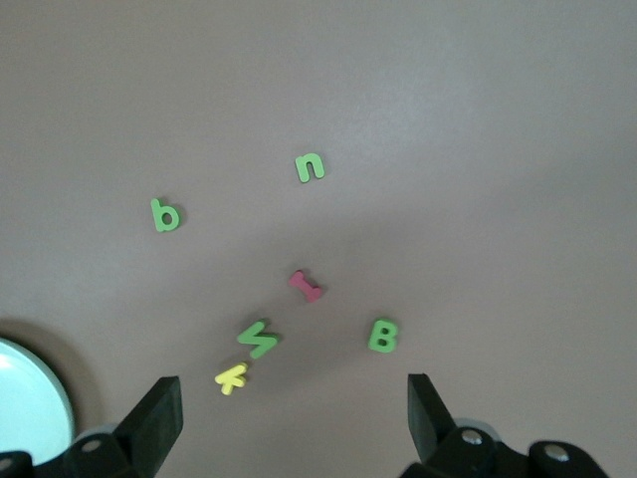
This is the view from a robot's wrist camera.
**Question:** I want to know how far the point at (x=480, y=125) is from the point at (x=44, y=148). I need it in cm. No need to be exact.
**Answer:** 42 centimetres

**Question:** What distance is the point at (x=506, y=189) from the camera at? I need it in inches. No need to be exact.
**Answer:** 14 inches

